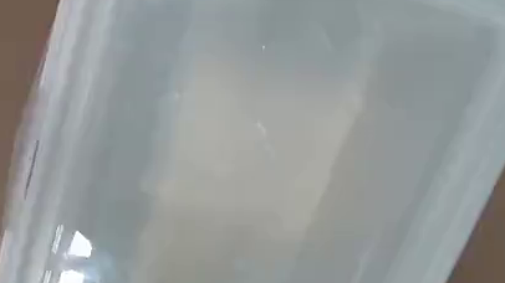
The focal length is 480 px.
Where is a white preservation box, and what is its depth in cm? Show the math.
Position in the image: (285, 97)
Edges: (37, 84), (501, 167)
Span in pixels = √((501 − 37)² + (167 − 84)²) = 471 px
Actual span ≈ 24.4 cm
Distance from the camera = focal length × actual span ÷ span in pixels = 480 × 24.4 ÷ 471 = 24.9 cm
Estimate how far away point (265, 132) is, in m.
0.28
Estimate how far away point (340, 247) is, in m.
0.30
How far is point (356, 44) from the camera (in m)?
0.26
